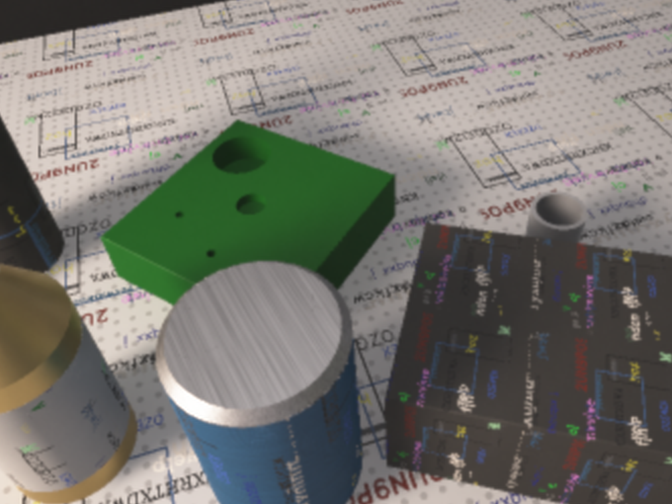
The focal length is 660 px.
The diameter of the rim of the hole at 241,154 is 3.9 centimeters.
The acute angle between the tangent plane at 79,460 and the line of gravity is 0 deg.
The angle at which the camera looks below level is 48 deg.
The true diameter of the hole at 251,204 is 1.9 centimeters.
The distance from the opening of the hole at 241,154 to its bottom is 2.0 centimeters.
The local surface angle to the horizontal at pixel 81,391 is 90 deg.
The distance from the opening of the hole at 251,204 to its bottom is 0.7 centimeters.
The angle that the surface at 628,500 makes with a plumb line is 0 deg.
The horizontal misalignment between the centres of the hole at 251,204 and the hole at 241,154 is 5.0 centimeters.
